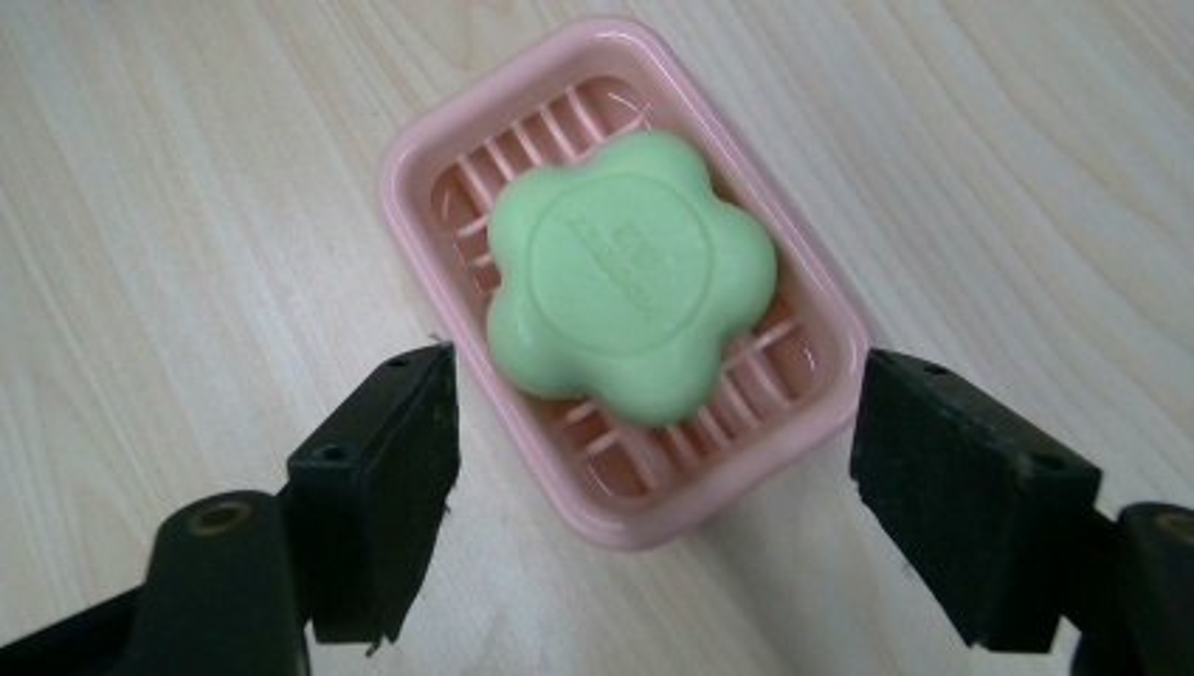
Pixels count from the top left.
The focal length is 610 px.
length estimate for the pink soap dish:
119 mm
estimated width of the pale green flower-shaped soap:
61 mm
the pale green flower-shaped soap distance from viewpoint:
126 mm
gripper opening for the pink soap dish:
84 mm
